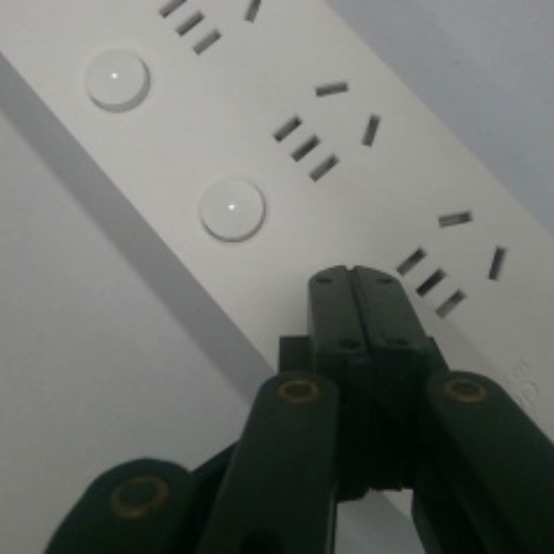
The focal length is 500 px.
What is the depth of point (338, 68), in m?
0.118
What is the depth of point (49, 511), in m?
0.135
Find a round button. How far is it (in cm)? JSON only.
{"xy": [116, 75], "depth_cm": 11.6}
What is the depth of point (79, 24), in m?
0.120
